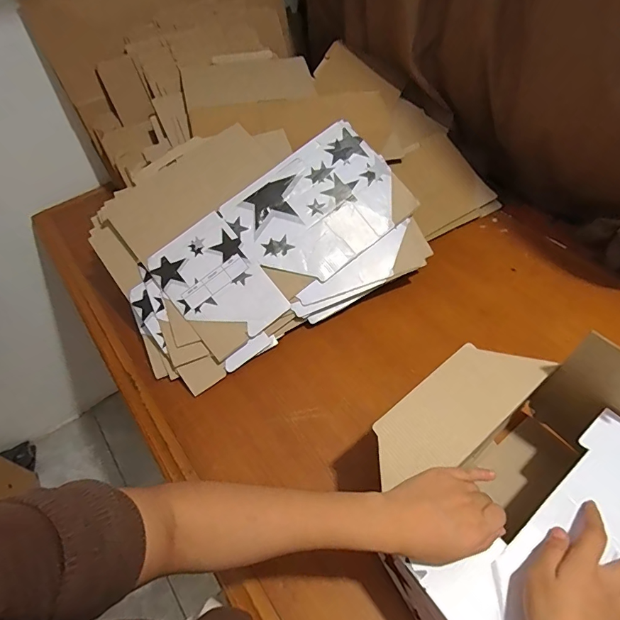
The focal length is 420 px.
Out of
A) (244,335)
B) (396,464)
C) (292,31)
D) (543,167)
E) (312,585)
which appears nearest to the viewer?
(396,464)

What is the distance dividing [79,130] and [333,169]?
1.868ft

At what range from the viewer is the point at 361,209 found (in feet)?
2.257

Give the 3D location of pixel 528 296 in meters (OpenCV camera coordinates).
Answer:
(0.361, -0.023, 0.688)

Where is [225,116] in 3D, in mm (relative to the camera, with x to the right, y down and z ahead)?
(-166, -383, 822)

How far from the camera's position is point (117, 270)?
0.705 metres

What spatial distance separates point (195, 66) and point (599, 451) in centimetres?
93.7

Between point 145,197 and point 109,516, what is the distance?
579 mm

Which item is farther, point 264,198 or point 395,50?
point 395,50

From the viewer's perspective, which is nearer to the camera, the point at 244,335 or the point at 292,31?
the point at 244,335

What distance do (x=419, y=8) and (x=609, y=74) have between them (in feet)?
1.140

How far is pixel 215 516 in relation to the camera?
1.094 feet

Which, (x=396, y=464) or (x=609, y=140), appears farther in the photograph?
(x=609, y=140)

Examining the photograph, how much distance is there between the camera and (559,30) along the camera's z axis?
2.071 ft

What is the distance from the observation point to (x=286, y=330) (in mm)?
667

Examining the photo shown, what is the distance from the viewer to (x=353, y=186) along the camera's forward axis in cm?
68.7

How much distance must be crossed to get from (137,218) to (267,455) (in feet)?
1.537

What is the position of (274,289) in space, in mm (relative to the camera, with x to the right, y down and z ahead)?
(-55, -33, 651)

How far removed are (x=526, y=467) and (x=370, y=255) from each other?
37.0 centimetres

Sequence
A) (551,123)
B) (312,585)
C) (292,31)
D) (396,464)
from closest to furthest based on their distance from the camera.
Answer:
(396,464) < (312,585) < (551,123) < (292,31)

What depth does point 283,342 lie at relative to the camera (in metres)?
0.663

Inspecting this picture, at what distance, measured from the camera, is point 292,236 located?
0.670 meters

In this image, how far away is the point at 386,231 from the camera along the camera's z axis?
26.97 inches
